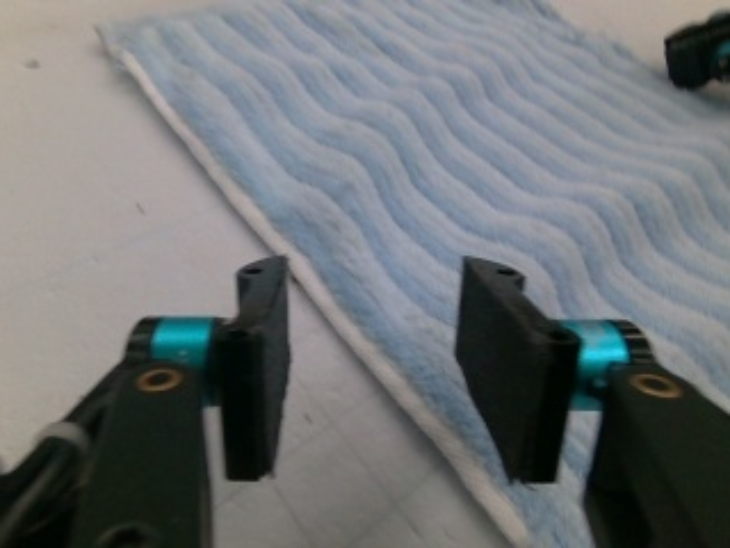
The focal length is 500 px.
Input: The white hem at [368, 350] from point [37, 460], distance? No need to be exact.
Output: 9 centimetres
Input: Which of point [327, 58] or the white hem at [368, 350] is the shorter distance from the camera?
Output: The white hem at [368, 350]
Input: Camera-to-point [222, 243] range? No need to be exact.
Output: 15 centimetres
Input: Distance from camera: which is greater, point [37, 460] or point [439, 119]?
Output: Point [439, 119]
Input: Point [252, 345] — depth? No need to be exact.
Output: 7 centimetres
